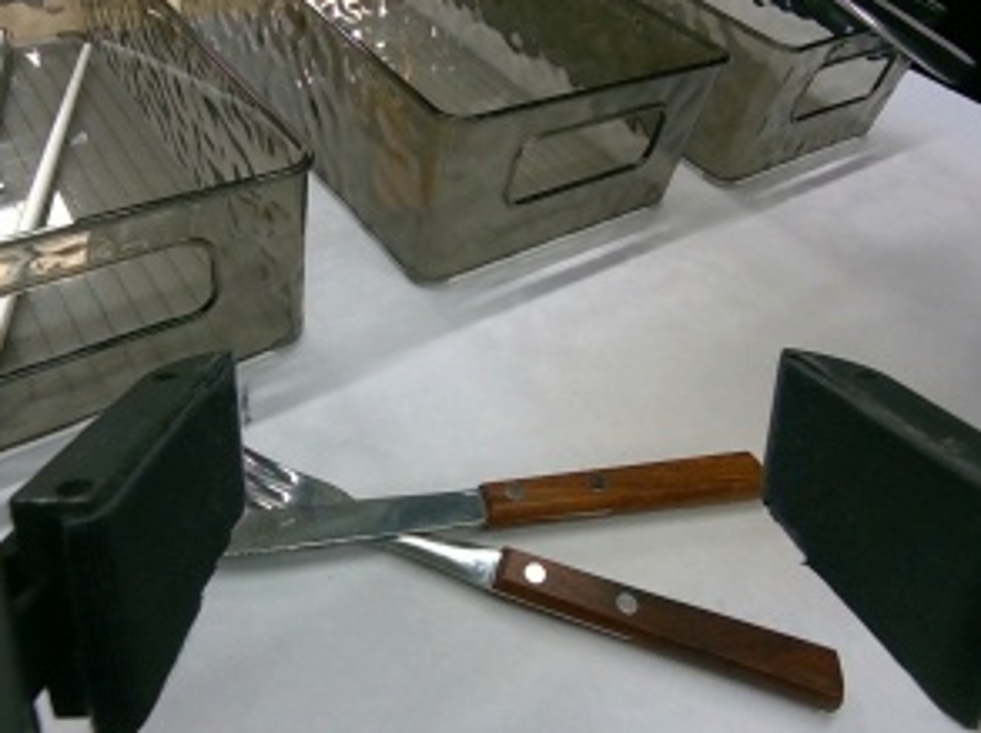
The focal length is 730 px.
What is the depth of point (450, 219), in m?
0.272
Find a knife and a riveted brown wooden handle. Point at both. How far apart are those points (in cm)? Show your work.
Knife: at (708, 480), depth ~ 23.4 cm
Riveted brown wooden handle: at (664, 624), depth ~ 19.7 cm
Difference in the image plane ~ 4.1 cm
Depth difference = 23.4 - 19.7 = 3.7 cm
Distance = sqrt(difference in the image plane**2 + depth difference**2) = sqrt(4.1**2 + 3.7**2) = 5.5 cm
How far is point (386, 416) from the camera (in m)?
0.246
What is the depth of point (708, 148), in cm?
37.7
